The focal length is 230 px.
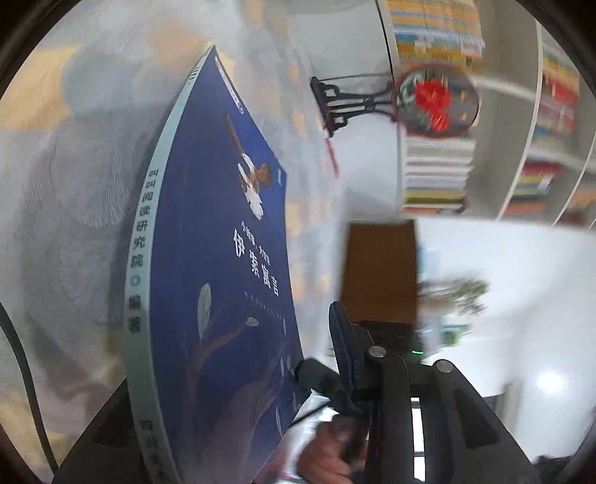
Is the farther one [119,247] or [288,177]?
[288,177]

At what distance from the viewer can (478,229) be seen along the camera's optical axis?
652 mm

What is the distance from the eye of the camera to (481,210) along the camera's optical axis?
0.622 metres

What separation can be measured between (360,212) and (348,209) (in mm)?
53

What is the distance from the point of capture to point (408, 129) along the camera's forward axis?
432 millimetres

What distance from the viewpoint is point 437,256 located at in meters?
0.815

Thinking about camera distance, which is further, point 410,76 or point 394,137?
point 394,137

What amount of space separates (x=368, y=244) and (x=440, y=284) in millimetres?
628

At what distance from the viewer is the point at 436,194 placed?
66.0cm

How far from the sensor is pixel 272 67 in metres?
0.204

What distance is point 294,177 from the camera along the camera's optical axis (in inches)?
10.86

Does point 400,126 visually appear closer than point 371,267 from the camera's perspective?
Yes

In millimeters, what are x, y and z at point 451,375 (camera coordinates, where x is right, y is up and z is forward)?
(60, -49, 64)

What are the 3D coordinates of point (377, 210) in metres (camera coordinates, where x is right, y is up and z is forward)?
(0.278, 0.129, 0.743)

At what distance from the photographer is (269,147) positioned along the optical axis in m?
0.207

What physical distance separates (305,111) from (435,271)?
2.629 ft

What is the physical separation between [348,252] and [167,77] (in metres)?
0.727
